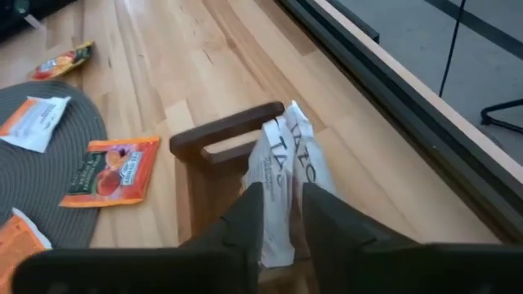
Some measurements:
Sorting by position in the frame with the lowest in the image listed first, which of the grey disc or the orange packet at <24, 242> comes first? the orange packet
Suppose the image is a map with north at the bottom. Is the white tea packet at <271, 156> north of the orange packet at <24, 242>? no
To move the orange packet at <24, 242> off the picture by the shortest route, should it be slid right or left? left
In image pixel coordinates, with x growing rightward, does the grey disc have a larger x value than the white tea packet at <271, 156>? no
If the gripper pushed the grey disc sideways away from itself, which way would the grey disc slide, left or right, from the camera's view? left
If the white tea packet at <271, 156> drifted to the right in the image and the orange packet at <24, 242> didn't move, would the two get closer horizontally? no
